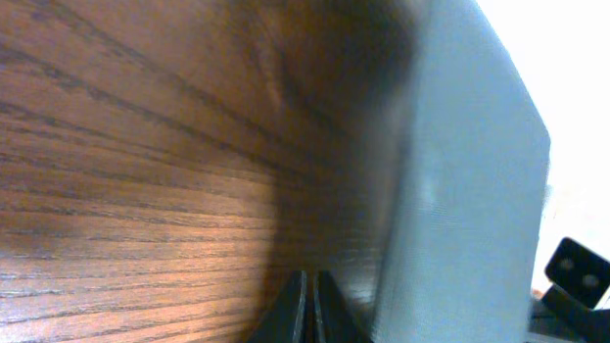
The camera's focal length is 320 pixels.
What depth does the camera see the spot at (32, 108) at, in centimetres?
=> 8.0 centimetres.
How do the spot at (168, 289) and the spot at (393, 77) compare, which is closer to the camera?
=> The spot at (168, 289).
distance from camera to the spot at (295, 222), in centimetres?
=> 15.8 centimetres.
